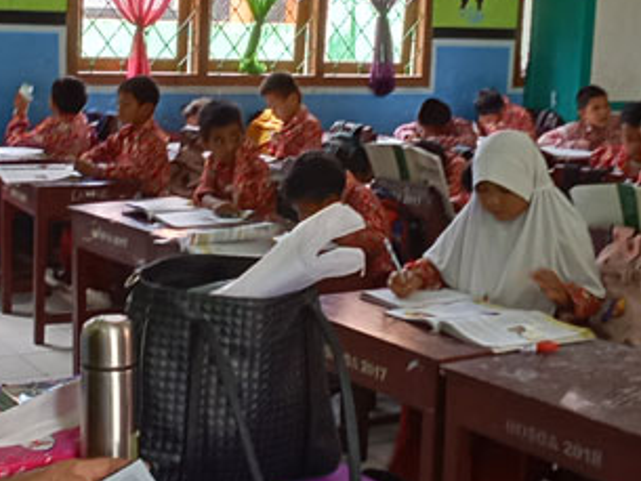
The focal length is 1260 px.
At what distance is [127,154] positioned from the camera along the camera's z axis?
570 cm

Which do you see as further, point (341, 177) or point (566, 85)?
point (566, 85)

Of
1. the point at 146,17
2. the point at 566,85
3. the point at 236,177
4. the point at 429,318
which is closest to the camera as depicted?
the point at 429,318

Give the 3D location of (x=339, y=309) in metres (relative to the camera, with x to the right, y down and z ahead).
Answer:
(0.04, 0.17, 3.02)

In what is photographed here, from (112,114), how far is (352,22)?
2119 millimetres

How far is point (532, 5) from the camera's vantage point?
8939 mm

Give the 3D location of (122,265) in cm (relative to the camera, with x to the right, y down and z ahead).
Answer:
(-78, 10, 494)

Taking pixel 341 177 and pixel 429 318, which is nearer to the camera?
pixel 429 318

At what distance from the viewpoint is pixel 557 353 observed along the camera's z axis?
104 inches

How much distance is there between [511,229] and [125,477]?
1.94 meters

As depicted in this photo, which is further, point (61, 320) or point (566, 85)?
point (566, 85)

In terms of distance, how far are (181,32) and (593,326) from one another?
4837mm

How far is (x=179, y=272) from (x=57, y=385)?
29 centimetres

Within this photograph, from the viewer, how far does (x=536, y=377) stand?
2474 millimetres

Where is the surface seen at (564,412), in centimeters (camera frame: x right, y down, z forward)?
(44, 31, 228)

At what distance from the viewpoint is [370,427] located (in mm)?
4026

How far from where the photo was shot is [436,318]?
2.87 m

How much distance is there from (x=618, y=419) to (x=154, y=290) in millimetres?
972

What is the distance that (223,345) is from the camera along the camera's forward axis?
1599 millimetres

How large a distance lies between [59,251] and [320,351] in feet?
14.7

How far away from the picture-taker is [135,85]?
19.1ft

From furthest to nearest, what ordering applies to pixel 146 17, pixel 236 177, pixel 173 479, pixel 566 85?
pixel 566 85 → pixel 146 17 → pixel 236 177 → pixel 173 479

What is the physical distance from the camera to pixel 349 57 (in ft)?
27.0
